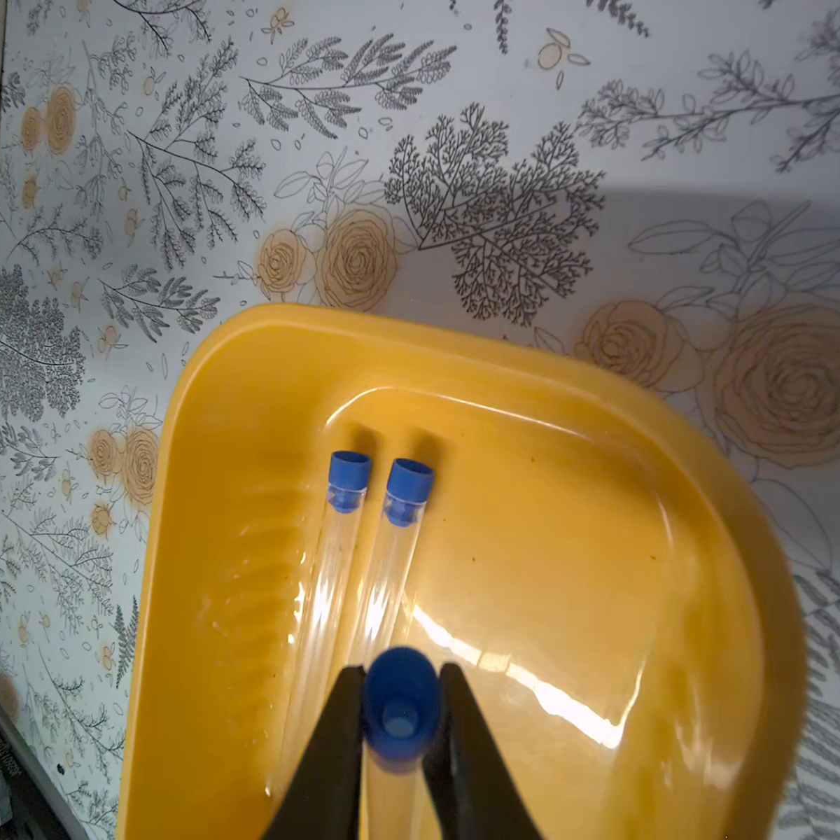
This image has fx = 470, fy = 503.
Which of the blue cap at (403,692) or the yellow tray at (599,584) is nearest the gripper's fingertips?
blue cap

